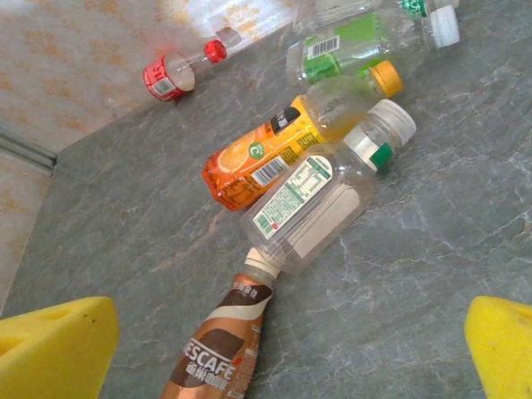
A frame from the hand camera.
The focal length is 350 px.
<question>Looking at this photo, which direction (right or left) should the gripper shift to line up with the brown Nescafe bottle at (x=219, y=350)?</question>
<answer>Left</answer>
<question>Moving the white cap at (x=399, y=121) toward the orange juice bottle at (x=269, y=148): is that a move to the left or to the right in this view?</question>
<answer>Left</answer>
<question>in the photo, does the white cap at (x=399, y=121) have to go down or up to get to the brown Nescafe bottle at (x=219, y=350)?</question>
<answer>Down</answer>
